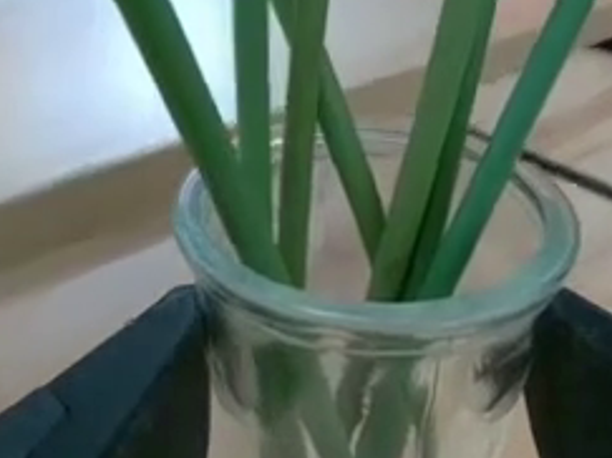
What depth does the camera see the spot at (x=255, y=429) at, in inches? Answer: 4.0 in
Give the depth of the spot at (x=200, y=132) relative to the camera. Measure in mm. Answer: 88 mm
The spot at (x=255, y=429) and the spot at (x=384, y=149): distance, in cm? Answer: 4.0 cm
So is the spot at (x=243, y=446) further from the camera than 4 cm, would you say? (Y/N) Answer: Y
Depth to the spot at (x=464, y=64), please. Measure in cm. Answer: 8.7 cm
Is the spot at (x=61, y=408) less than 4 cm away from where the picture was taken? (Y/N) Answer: N
